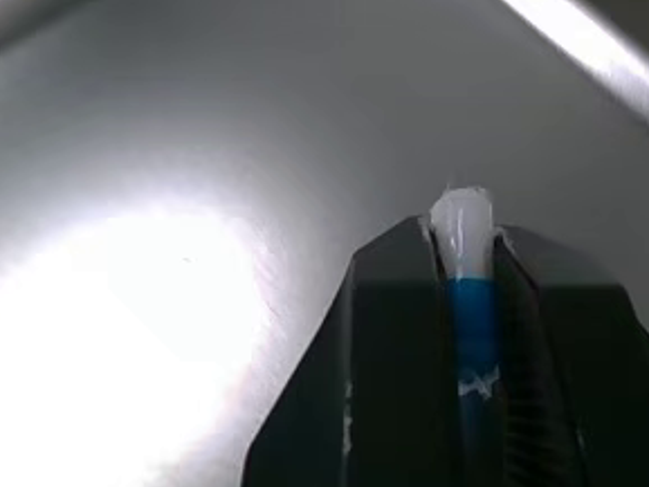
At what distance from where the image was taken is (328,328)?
0.254 ft

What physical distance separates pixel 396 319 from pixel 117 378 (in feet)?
0.178

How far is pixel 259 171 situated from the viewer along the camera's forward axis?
5.05 inches

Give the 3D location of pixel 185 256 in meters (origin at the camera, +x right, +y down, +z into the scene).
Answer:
(-0.019, 0.002, 0.123)

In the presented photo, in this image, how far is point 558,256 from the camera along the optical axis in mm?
86

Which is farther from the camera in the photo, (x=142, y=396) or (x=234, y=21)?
(x=234, y=21)

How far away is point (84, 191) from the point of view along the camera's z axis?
128 mm

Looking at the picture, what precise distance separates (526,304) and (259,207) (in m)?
0.055

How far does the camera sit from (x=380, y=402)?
0.066 metres

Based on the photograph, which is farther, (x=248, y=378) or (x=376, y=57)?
(x=376, y=57)

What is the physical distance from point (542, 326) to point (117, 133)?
80mm

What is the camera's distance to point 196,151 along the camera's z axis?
0.427 ft

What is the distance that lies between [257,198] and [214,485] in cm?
4.0

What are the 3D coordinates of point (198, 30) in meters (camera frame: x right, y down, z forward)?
(-0.020, -0.034, 0.140)

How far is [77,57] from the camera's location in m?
0.139

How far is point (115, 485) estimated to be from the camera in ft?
0.361
